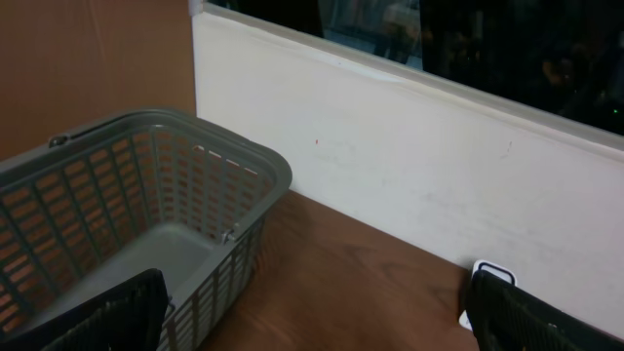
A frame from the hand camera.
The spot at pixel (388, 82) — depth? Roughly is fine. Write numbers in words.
Five hundred ninety-four millimetres.
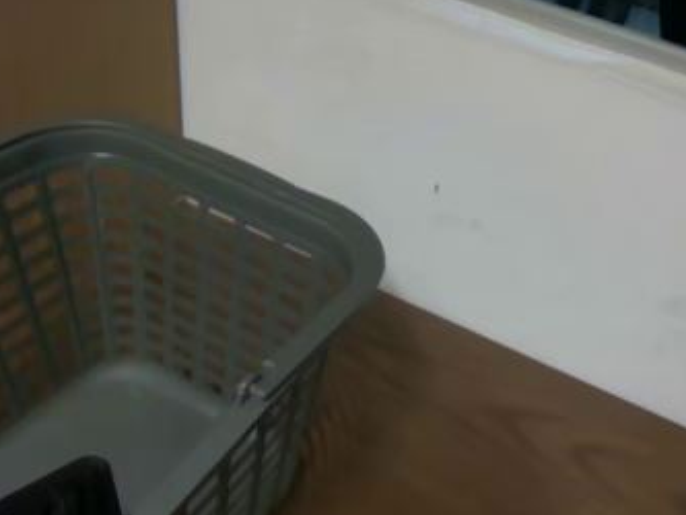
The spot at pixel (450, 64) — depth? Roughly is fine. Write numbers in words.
Six hundred forty-three millimetres.
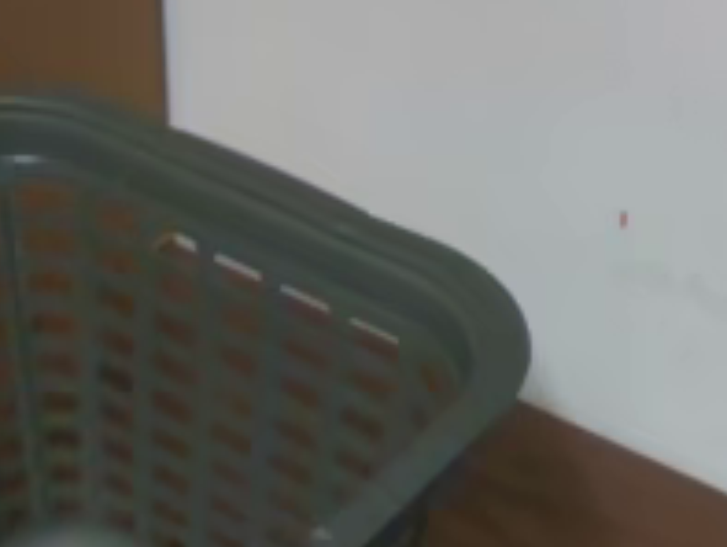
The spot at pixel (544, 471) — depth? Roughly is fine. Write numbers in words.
Seven hundred eighty-four millimetres.
